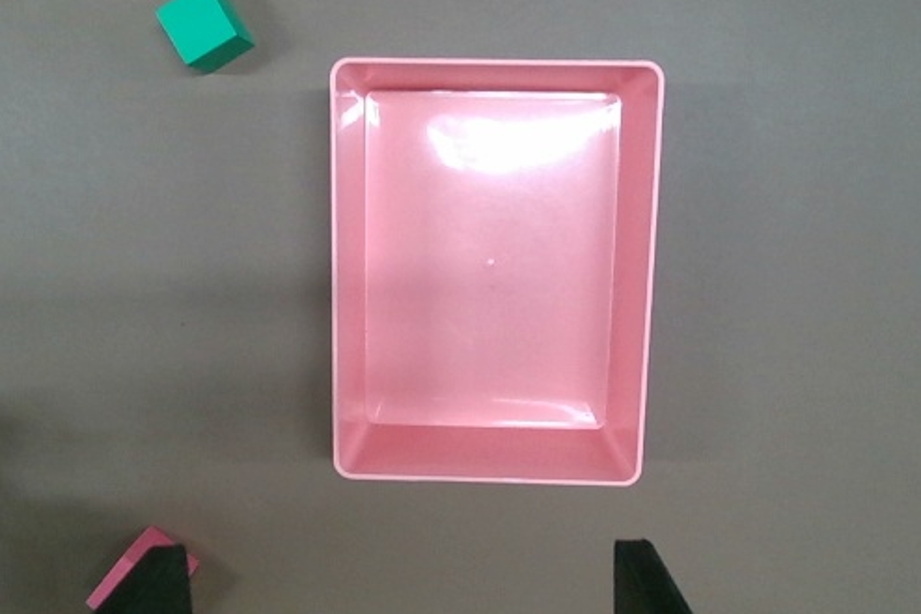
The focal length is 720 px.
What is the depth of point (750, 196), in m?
0.618
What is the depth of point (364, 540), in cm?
68.3
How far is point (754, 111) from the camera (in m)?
0.606
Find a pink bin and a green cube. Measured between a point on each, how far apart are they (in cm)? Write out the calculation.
Pink bin: at (496, 181), depth ~ 62.5 cm
Green cube: at (204, 25), depth ~ 56.1 cm
Gap in the image plane ~ 25.9 cm
Depth gap = 62.5 - 56.1 = 6.4 cm
Straight-line distance = sqrt(gap in the image plane**2 + depth gap**2) = sqrt(25.9**2 + 6.4**2) = 26.7 cm
